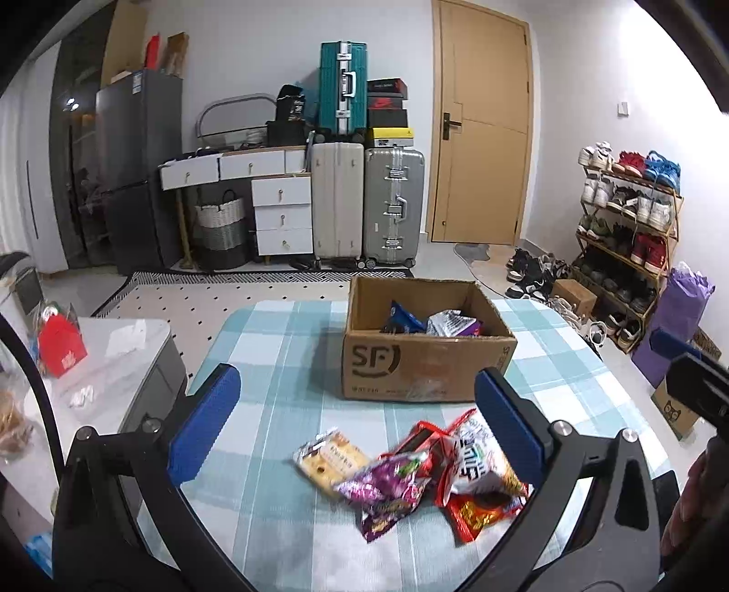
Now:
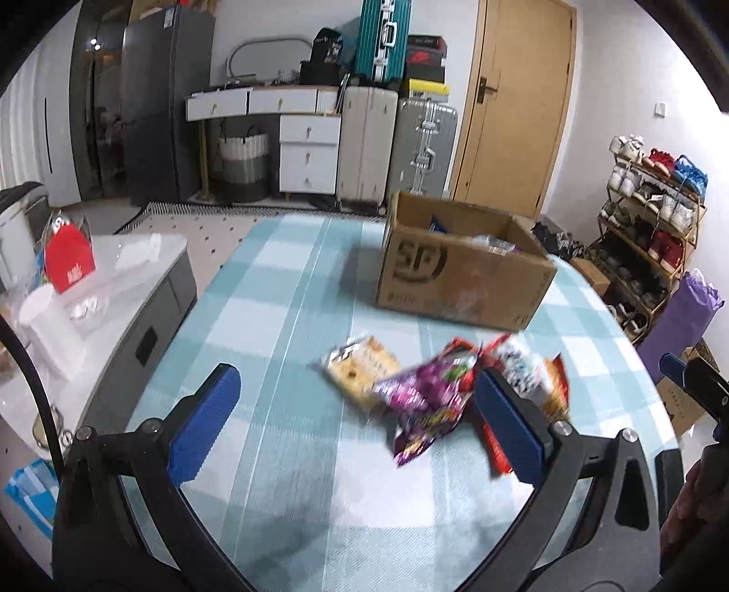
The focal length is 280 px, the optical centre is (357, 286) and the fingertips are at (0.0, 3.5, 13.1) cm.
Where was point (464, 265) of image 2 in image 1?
[419, 357]
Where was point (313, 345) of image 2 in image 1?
[287, 442]
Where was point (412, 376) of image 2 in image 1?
[368, 475]
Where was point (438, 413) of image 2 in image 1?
[393, 503]
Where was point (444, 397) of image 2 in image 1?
[397, 491]
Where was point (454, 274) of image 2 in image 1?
[410, 366]
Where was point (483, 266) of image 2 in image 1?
[438, 354]
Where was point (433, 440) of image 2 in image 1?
[397, 519]
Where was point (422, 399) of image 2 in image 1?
[379, 493]
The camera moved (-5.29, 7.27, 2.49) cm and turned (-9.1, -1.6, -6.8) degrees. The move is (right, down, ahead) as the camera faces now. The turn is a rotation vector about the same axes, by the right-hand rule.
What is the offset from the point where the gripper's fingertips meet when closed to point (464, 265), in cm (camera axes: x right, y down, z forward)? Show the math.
Same point in image 1: (419, 357)
Lens distortion: too large to triangulate
Depth ~ 33.9 cm
Right of the camera ~ 13.7 cm
Down from the camera ~ -2.8 cm
Offset = (right, down, depth) - fingertips = (13.7, -2.8, 33.9) - (0.0, 3.5, 13.1) = (13.7, -6.3, 20.8) cm
Between the fingers? no
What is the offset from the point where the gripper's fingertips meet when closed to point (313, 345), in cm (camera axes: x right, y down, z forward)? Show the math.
Same point in image 1: (287, 442)
Lens distortion: too large to triangulate
Depth ~ 33.8 cm
Right of the camera ~ -5.4 cm
Down from the camera ~ 7.3 cm
Offset = (right, down, depth) - fingertips = (-5.4, 7.3, 33.8) - (0.0, 3.5, 13.1) = (-5.4, 3.8, 20.7) cm
Between the fingers? no
